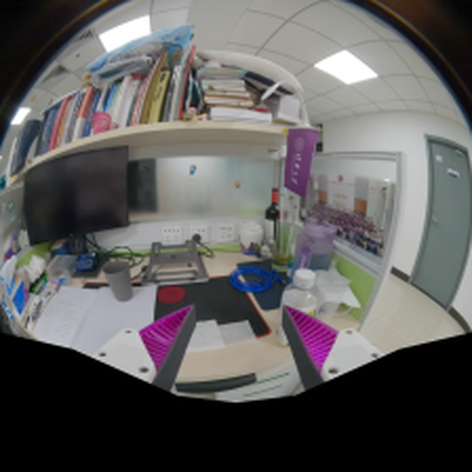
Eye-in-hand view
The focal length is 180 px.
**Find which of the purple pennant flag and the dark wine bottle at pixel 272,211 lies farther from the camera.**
dark wine bottle

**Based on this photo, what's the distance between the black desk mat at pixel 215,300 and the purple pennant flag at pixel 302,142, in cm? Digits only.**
51.0

